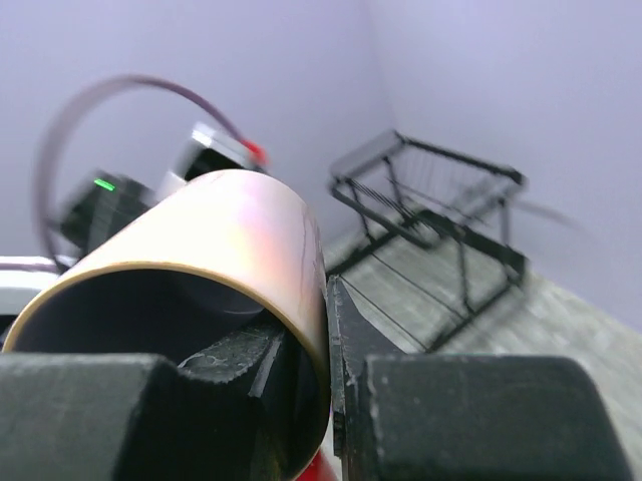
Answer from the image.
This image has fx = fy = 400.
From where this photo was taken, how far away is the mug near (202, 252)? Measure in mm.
99 millimeters
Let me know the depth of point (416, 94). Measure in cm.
81.9 centimeters
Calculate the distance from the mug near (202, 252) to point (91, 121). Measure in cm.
73.1 centimeters
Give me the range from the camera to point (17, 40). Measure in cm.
59.7 centimeters
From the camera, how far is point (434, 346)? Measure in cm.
67.9 centimeters
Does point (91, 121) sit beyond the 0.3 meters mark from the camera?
Yes
